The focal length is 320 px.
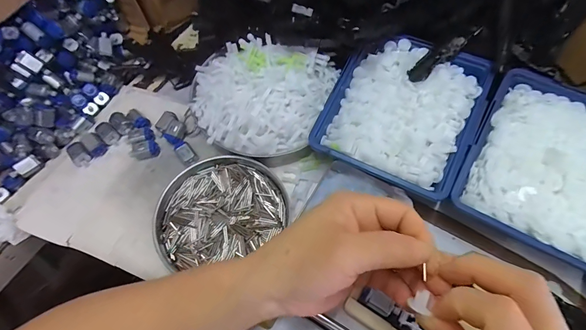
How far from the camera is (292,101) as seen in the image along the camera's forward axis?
0.348 meters

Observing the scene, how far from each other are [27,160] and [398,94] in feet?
1.402

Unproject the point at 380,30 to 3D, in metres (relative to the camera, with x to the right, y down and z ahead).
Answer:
(0.095, -0.145, 0.341)

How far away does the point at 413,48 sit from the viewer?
34.7 centimetres

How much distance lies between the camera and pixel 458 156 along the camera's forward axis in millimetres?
302

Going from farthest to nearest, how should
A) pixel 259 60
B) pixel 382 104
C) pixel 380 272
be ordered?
1. pixel 259 60
2. pixel 382 104
3. pixel 380 272

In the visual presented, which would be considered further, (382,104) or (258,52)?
(258,52)

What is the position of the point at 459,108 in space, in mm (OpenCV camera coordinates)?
(167, -57, 317)

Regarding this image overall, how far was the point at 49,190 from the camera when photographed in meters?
0.362

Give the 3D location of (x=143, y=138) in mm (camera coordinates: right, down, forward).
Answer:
(-177, -32, 376)

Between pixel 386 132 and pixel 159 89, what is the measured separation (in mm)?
307

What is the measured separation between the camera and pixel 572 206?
268 millimetres

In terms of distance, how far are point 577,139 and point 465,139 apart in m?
0.093

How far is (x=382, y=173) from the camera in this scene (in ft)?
1.028

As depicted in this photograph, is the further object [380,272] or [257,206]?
[257,206]

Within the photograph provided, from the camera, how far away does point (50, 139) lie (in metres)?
0.381

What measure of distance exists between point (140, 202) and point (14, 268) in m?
0.177

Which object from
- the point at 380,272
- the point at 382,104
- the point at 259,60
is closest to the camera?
the point at 380,272

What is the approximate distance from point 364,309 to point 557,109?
0.264 meters

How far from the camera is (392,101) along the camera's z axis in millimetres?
324

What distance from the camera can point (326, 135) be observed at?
1.122ft

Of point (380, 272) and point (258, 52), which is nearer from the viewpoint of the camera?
point (380, 272)

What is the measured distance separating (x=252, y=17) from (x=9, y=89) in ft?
1.052
